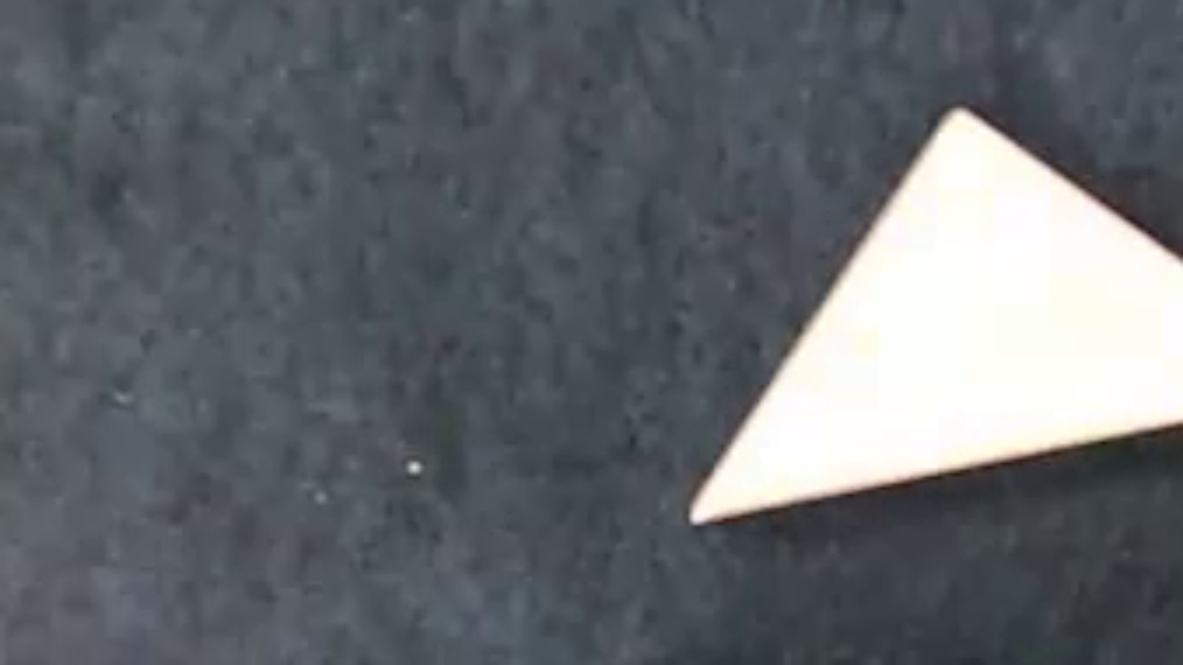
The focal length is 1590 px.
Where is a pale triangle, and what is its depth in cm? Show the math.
Position in the image: (1009, 337)
Edges: (953, 115), (1023, 454)
Apparent span = sqrt((1023 - 953)^2 + (454 - 115)^2) = 346 px
Real span ≈ 2.5 cm
Depth = focal length * real span / apparent span = 1590 * 2.5 / 346 = 11.5 cm
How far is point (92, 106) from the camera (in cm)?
11.9
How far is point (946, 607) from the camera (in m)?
0.125
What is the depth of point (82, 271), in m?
0.121
